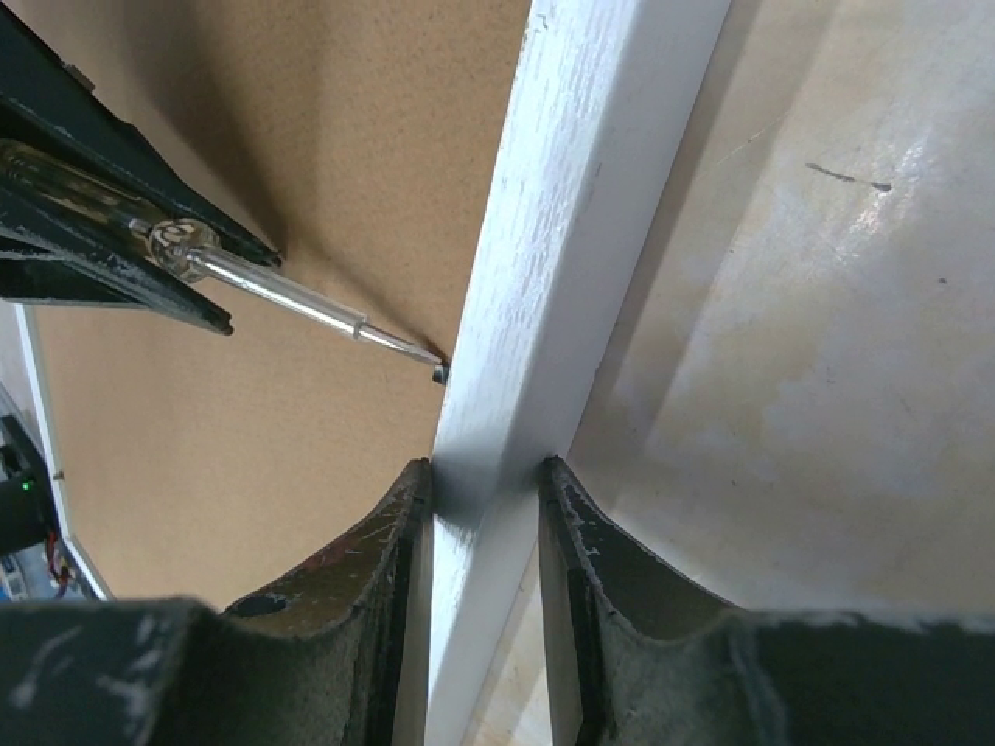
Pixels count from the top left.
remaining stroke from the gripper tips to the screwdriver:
43 mm
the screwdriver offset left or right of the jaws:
left: 73 mm
